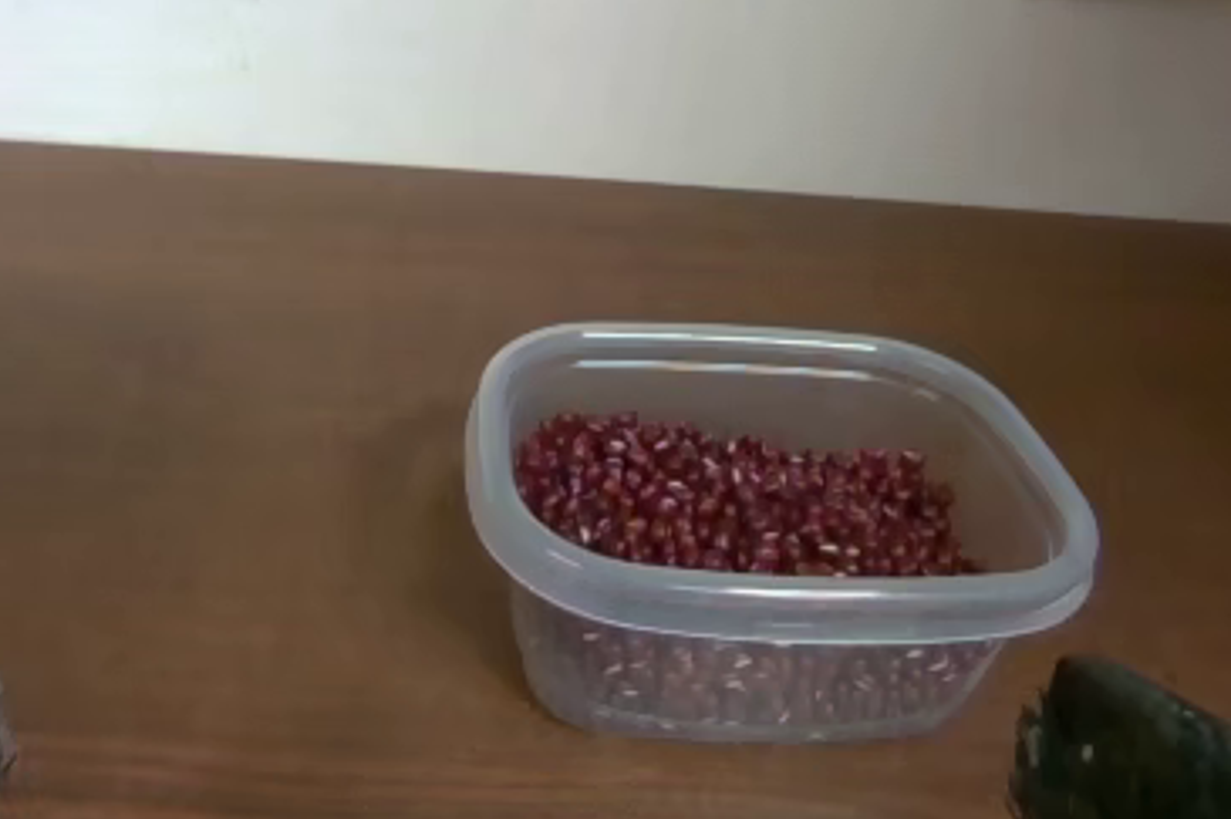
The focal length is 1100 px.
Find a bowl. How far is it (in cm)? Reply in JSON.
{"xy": [699, 655], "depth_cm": 26.5}
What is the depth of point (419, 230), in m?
0.559
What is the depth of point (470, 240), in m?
0.553
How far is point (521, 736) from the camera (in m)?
0.295
